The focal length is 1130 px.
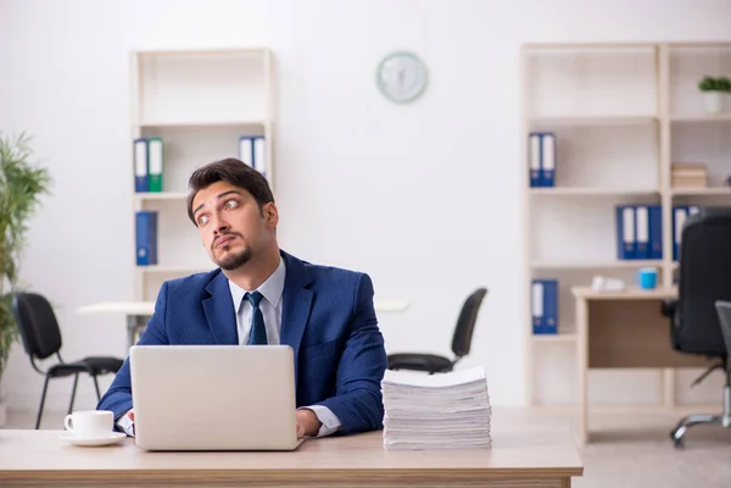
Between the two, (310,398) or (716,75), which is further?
(716,75)

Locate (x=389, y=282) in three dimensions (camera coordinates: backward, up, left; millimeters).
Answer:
(-6961, -236, -146)

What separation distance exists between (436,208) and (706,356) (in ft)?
6.16

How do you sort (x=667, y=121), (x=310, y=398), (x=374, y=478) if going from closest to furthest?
(x=374, y=478) < (x=310, y=398) < (x=667, y=121)

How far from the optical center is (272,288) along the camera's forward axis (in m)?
2.63

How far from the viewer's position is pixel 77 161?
23.0 feet

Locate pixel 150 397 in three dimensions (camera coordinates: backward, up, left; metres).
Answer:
(-2.09, -0.28, 0.40)

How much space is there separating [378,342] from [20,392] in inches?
195

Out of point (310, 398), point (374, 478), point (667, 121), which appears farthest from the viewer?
point (667, 121)

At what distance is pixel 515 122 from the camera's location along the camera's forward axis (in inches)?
271

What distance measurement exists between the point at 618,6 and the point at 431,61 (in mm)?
1167

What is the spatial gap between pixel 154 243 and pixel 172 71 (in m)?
1.08

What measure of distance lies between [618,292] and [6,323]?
337 centimetres

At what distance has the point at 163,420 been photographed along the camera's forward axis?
2.11 m

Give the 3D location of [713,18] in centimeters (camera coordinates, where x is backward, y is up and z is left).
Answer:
(-680, 135, -209)

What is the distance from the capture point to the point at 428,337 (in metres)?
6.97

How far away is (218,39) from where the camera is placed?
695cm

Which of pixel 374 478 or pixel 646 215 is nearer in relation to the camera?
pixel 374 478

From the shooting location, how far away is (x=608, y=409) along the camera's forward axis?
6797 millimetres

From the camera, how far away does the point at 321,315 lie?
2611 millimetres

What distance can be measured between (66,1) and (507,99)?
2.78 m

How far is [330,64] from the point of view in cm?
690

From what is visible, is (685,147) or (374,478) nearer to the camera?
(374,478)
